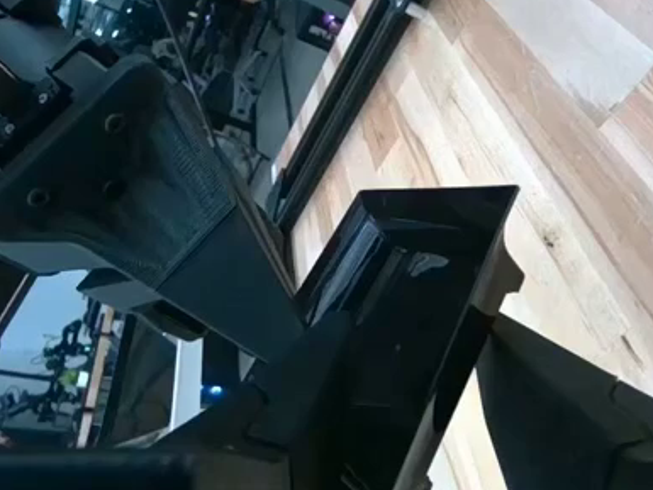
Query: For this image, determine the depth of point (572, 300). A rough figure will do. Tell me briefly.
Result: Looking through the camera, point (572, 300) is about 27 cm away.
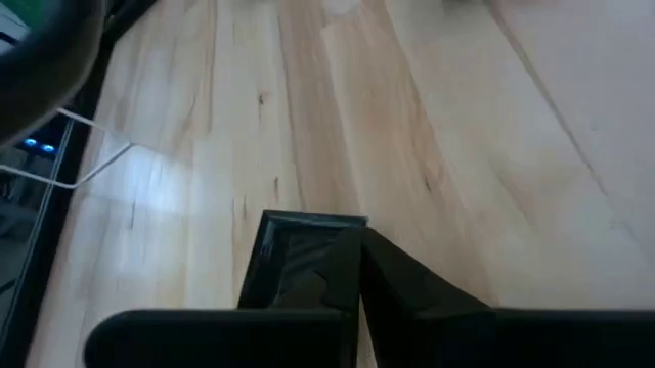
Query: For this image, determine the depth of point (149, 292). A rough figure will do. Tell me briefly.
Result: Looking through the camera, point (149, 292) is about 23 cm away.
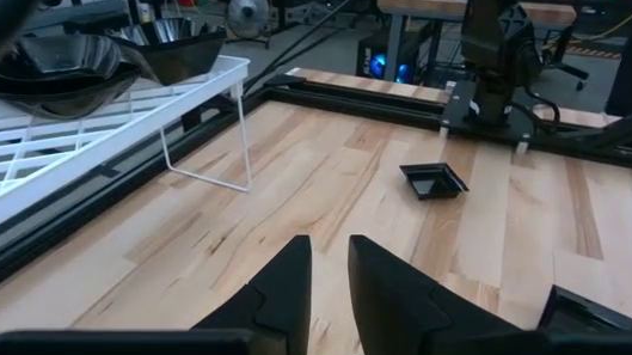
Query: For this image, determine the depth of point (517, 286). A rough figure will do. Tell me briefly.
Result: Looking through the camera, point (517, 286) is about 35 cm away.
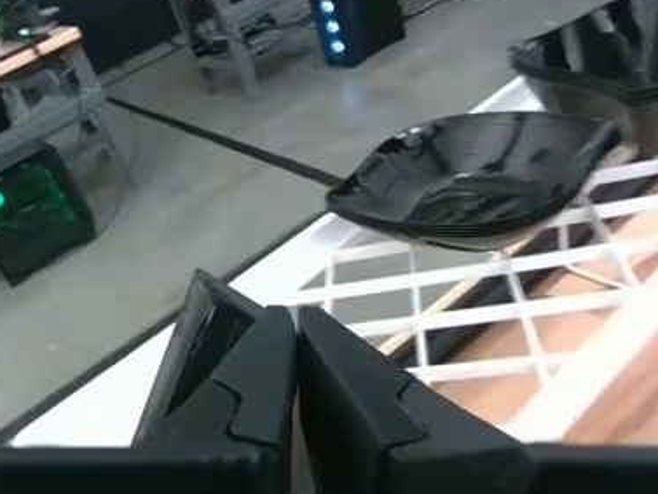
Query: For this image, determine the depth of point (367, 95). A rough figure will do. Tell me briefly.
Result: Looking through the camera, point (367, 95) is about 289 cm away.
